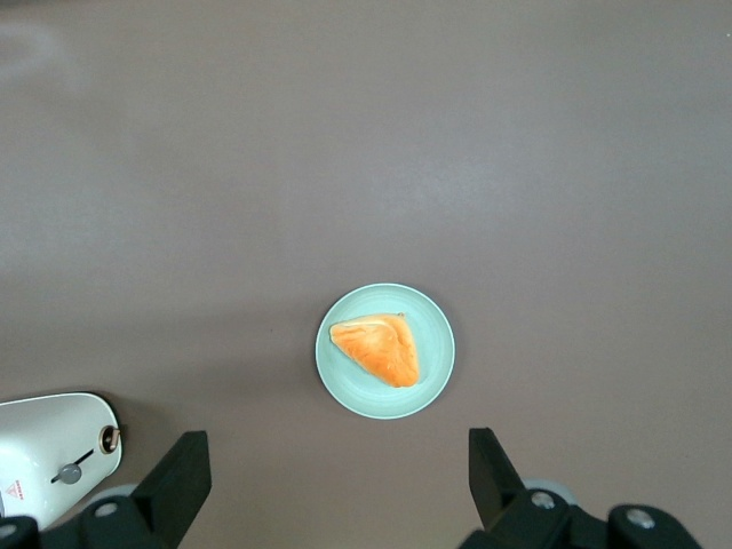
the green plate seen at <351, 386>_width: 20.0 centimetres.
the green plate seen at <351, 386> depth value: 65.0 centimetres.
